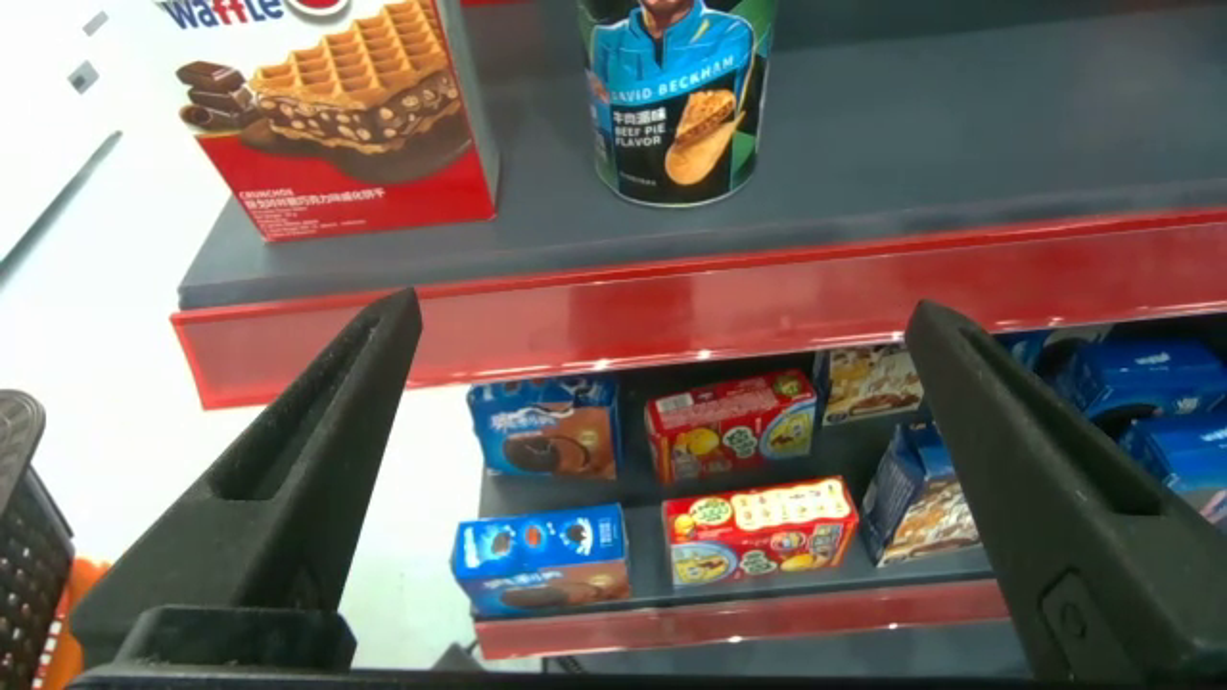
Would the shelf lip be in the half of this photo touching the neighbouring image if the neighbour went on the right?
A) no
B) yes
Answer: B
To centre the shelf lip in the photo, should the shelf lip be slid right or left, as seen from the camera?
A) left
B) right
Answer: A
